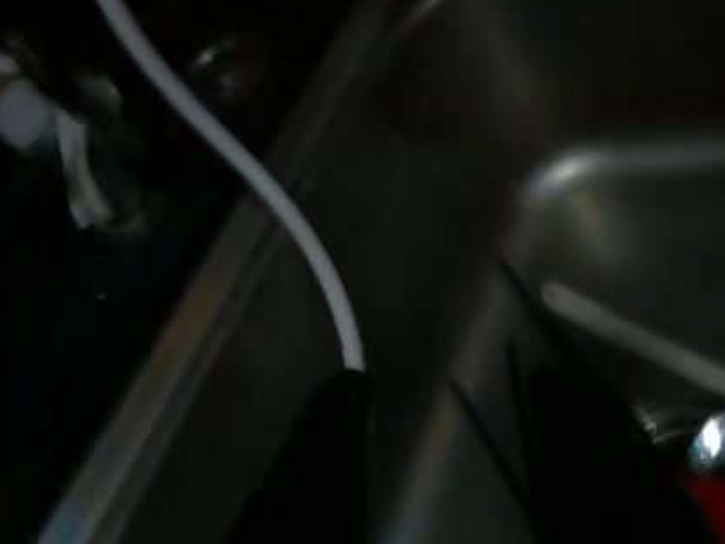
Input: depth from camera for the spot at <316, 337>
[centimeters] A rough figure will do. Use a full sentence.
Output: The estimated depth of the spot at <316, 337> from the camera is 40 centimeters.
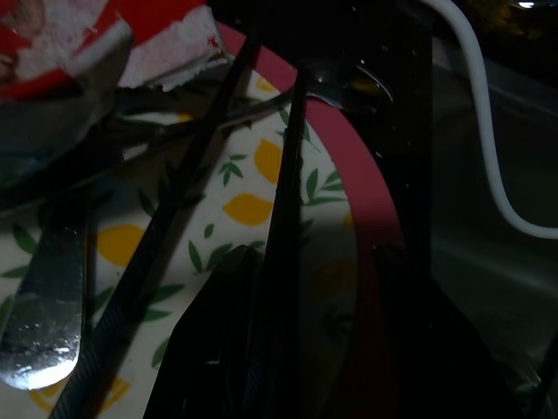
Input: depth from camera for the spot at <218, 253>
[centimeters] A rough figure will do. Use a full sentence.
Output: The estimated depth of the spot at <218, 253> from the camera is 11 centimeters.
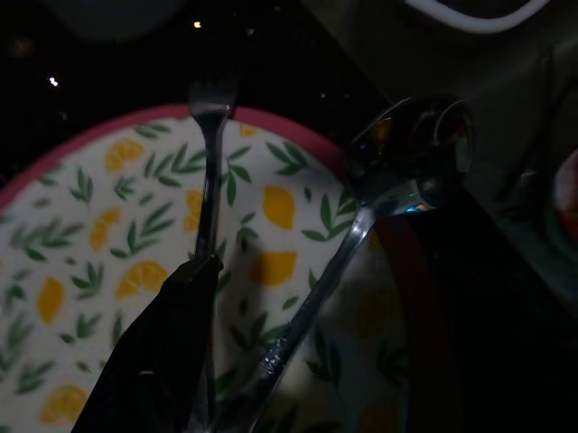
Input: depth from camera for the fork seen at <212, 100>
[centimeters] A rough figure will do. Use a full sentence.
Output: The estimated depth of the fork seen at <212, 100> from the camera is 18 centimeters.
